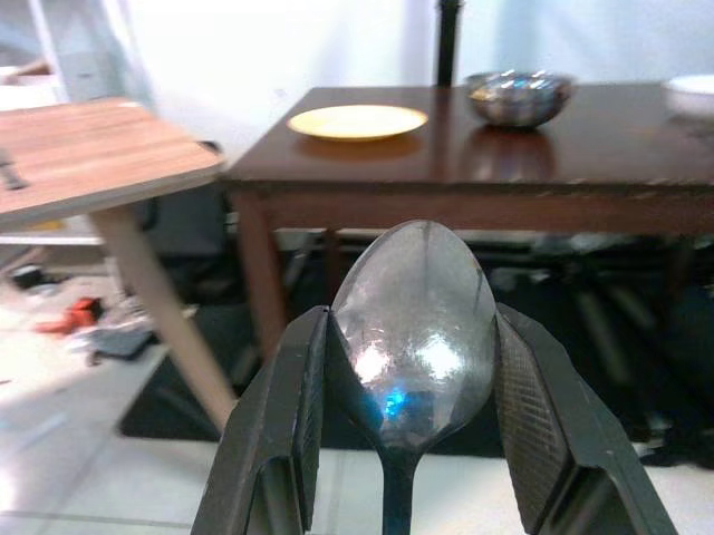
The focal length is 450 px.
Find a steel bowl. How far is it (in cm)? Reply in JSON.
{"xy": [509, 99], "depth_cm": 64.1}
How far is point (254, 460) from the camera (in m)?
0.064
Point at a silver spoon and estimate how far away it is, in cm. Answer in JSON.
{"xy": [413, 307], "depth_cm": 9.6}
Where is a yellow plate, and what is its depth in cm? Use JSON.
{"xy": [340, 123], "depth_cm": 75.5}
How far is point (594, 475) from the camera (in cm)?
6.3
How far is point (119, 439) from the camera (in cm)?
99.9
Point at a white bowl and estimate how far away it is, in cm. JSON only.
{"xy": [690, 94], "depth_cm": 69.3}
